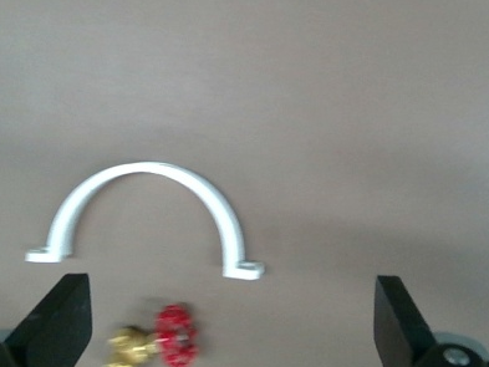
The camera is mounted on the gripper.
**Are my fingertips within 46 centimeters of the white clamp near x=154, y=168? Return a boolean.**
true

